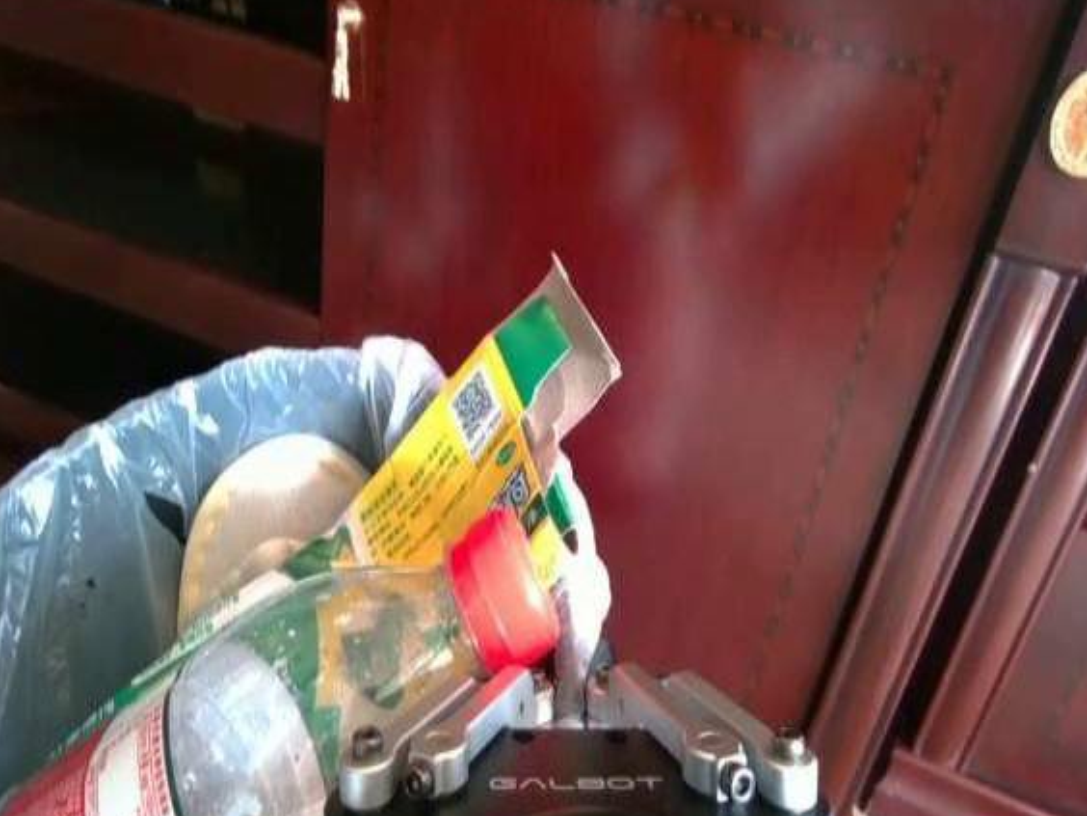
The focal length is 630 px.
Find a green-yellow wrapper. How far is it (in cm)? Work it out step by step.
Location: (461, 444)
Edges: (424, 412), (543, 511)
Apparent size = √((543 − 424)² + (511 − 412)²) = 155 px
Physical size ≈ 5.4 cm
Distance from the camera = focal length × physical size ÷ apparent size = 630 × 5.4 ÷ 155 = 21.9 cm
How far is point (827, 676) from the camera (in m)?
0.485
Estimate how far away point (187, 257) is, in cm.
57.0
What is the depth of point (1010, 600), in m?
0.542
